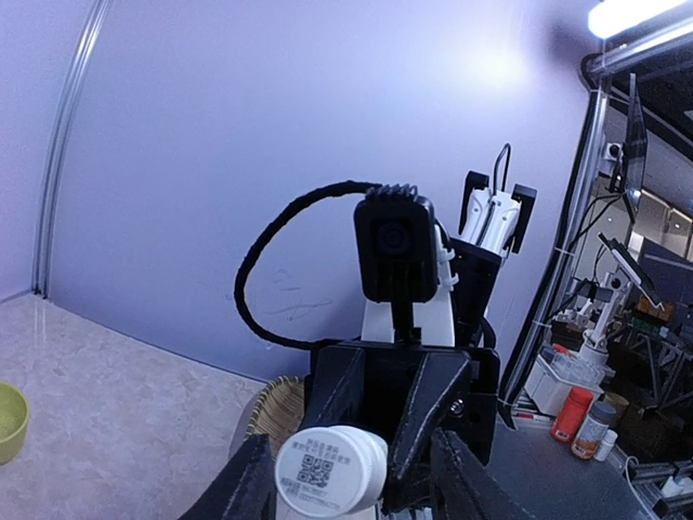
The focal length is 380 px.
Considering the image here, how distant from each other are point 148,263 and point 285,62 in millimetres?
449

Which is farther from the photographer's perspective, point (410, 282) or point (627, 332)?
point (627, 332)

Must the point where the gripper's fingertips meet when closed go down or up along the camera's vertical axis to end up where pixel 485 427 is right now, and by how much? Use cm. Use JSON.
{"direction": "down", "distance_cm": 3.1}

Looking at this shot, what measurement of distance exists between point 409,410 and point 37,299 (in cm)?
77.5

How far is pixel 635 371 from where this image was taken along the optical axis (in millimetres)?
2989

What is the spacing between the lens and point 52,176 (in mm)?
609

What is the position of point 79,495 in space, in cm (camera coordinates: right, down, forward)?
(-26.5, 23.2, 26.1)

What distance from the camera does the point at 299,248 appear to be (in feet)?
2.18

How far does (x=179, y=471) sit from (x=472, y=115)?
2.287 feet

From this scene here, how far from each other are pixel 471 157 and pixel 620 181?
28.9 centimetres

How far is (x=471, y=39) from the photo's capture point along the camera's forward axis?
0.60 m

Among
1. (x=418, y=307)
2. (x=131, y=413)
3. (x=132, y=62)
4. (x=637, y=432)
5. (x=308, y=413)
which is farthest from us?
(x=637, y=432)

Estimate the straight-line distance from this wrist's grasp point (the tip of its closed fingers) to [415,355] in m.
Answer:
0.08

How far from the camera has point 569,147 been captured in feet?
2.08

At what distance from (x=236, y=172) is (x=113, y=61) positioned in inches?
14.57

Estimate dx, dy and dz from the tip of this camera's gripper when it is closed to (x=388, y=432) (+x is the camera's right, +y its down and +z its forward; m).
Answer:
(0.018, 0.033, 0.079)

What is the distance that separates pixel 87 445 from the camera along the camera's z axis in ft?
1.08

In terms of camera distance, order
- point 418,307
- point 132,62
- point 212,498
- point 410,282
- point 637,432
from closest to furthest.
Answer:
1. point 212,498
2. point 410,282
3. point 418,307
4. point 132,62
5. point 637,432

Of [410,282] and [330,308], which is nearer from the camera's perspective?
[410,282]

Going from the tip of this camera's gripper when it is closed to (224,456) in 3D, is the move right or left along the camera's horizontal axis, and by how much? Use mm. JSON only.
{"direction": "left", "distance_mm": 152}

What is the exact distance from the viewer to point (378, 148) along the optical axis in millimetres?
635

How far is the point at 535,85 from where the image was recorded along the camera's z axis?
2.011 feet

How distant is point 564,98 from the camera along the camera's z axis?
2.023 feet

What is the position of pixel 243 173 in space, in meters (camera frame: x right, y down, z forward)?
(-0.183, -0.151, 0.639)

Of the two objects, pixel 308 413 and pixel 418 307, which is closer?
pixel 308 413

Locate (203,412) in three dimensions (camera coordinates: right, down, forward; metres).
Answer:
(-0.203, 0.212, 0.481)

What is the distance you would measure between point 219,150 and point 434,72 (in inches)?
15.94
